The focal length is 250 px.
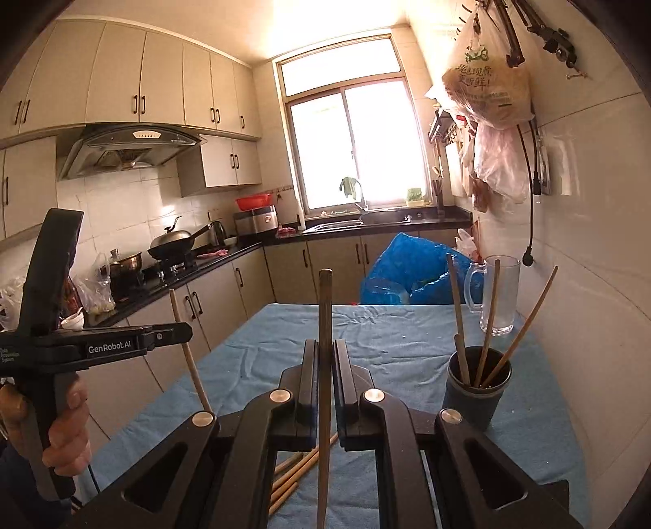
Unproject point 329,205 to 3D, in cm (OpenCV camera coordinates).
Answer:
(7.9, -69.4, 218.3)

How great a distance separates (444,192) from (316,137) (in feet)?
3.931

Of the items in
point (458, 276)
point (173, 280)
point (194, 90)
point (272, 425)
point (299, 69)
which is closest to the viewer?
point (272, 425)

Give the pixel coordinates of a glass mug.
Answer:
(502, 297)

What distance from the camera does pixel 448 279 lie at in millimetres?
624

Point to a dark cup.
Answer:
(476, 387)

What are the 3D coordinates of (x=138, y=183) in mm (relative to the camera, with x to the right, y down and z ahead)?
(-1241, -675, 1270)

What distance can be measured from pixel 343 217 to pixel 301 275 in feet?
2.138

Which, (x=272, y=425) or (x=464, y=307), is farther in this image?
(x=464, y=307)

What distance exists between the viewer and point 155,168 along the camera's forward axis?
1385mm

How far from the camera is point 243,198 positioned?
6.509 ft

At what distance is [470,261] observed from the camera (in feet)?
2.439

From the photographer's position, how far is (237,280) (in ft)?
4.976

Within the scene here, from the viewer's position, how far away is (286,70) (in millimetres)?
1781

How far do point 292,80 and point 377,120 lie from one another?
953 millimetres

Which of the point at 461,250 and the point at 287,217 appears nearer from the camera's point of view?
the point at 461,250

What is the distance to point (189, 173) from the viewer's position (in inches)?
60.87

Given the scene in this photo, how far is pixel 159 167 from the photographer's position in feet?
4.638

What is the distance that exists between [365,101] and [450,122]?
3.072ft
